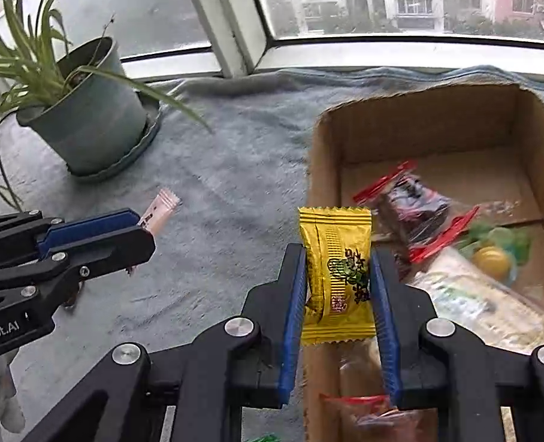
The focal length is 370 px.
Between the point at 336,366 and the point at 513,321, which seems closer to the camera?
the point at 513,321

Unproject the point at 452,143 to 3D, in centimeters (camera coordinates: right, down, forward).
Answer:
(14.4, -6.0, 26.8)

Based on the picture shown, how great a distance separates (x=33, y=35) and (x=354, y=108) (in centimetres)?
35.6

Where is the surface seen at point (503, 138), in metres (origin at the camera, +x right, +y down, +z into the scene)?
(0.188, -0.063, 0.253)

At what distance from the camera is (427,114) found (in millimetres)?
253

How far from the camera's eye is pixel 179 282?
0.980 feet

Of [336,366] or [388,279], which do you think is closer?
[388,279]

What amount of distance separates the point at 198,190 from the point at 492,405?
1.057 ft

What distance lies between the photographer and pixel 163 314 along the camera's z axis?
28.7 centimetres

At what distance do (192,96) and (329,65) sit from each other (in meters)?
0.178

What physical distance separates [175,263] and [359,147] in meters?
0.183

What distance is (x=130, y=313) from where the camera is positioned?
297mm

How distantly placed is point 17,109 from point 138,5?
0.221 meters

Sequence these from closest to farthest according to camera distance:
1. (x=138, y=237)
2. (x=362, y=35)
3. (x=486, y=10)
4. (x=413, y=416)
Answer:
(x=413, y=416) < (x=138, y=237) < (x=486, y=10) < (x=362, y=35)

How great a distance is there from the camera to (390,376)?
73mm

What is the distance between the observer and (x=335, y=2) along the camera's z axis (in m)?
0.343

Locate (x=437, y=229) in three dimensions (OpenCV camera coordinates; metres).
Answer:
(0.101, 0.007, 0.211)

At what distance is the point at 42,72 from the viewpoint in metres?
0.326

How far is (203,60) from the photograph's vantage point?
0.456 metres

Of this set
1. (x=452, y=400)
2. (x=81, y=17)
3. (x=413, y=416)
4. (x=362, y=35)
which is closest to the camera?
(x=452, y=400)

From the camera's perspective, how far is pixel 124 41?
50.2cm

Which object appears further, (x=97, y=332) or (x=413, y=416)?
(x=97, y=332)

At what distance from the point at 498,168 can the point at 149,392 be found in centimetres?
28.2
